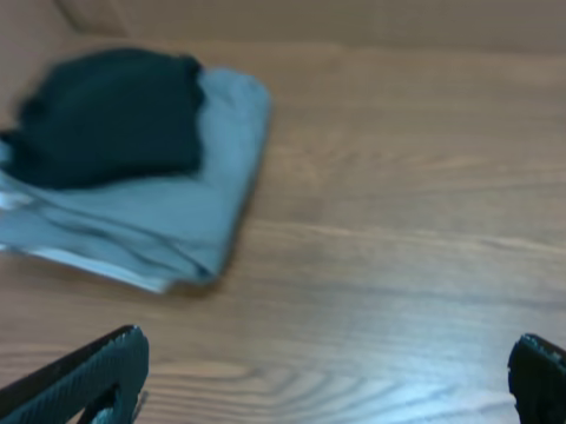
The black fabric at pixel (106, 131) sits 36 cm from the camera.
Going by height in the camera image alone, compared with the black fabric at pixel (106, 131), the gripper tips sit lower.
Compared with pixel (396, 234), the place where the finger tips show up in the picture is lower.
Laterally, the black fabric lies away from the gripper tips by 21 cm to the left.
